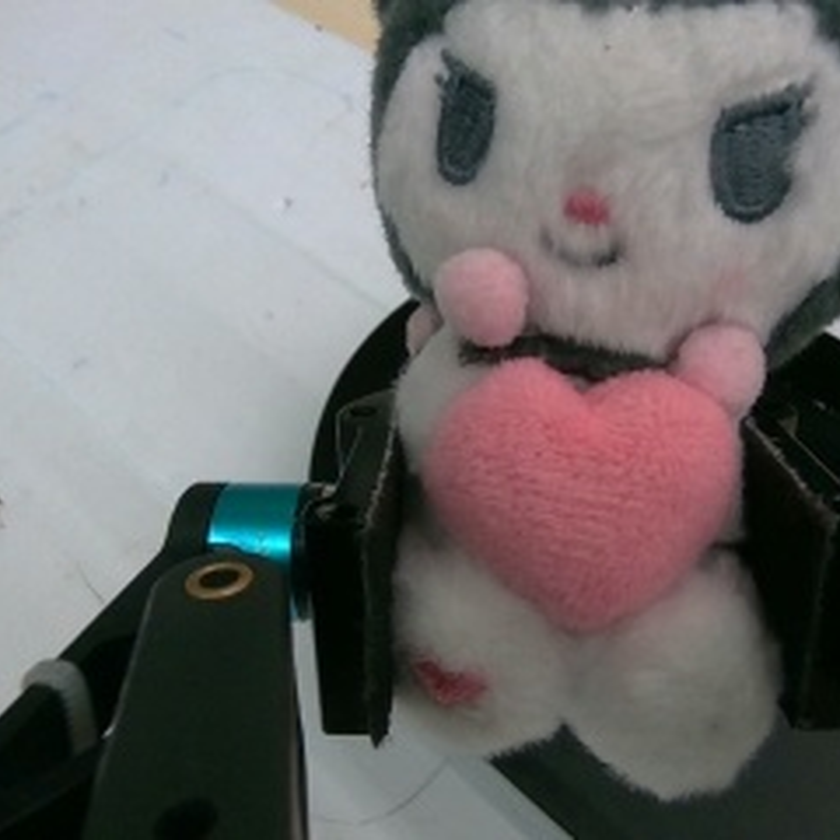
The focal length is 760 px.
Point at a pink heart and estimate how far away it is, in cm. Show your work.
Location: (586, 488)
Opposite edges: (481, 382), (691, 562)
Size in the image = √((691 - 481)² + (562 - 382)²) = 277 px
Actual size ≈ 2.2 cm
Depth = focal length × actual size / size in the image = 760 × 2.2 / 277 = 6.0 cm
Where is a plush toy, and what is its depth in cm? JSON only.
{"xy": [614, 435], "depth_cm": 5.8}
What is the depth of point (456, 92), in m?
0.06
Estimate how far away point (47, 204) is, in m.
0.32
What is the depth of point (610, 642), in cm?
6.5
